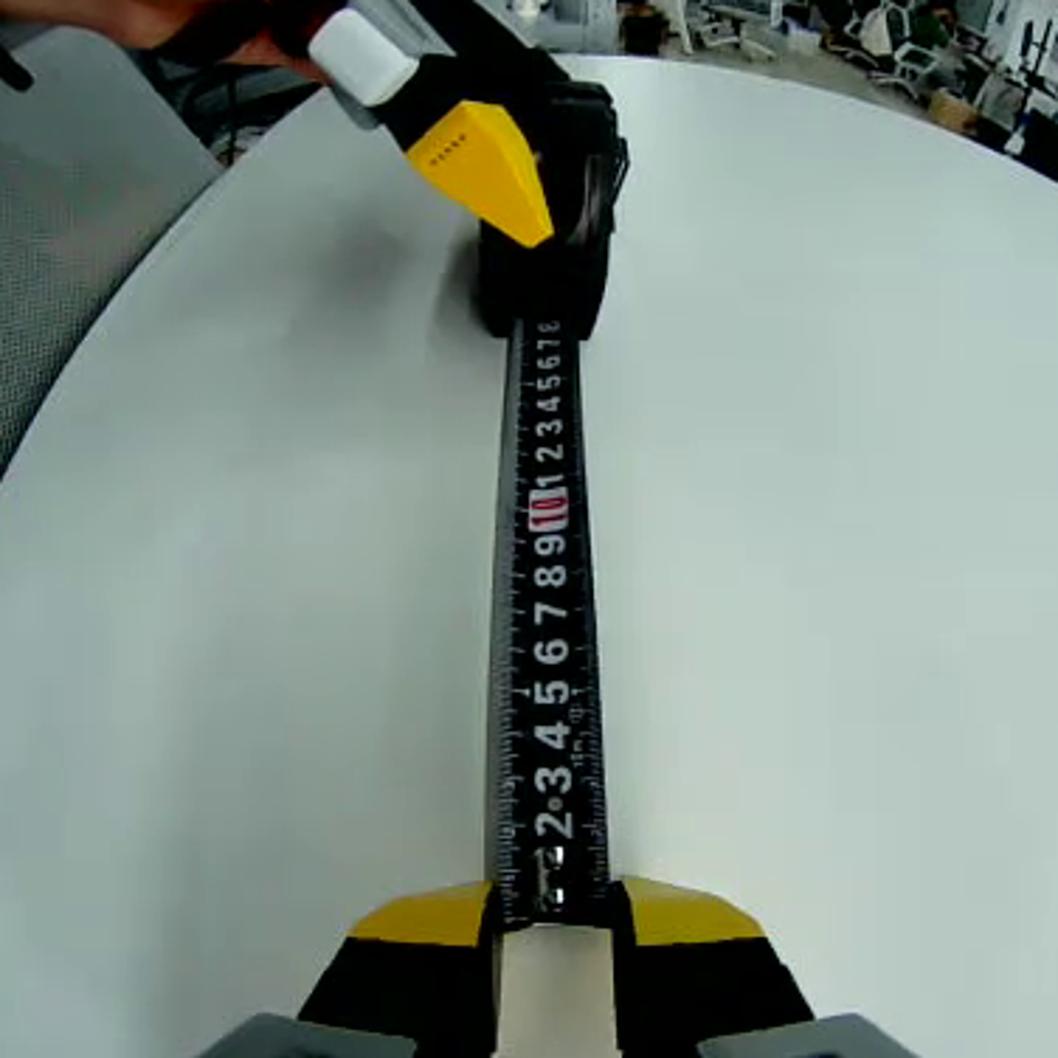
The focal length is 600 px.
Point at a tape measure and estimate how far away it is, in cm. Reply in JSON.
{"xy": [550, 814], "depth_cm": 11.8}
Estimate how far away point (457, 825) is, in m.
0.135
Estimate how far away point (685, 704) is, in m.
0.146
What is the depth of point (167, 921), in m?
0.122
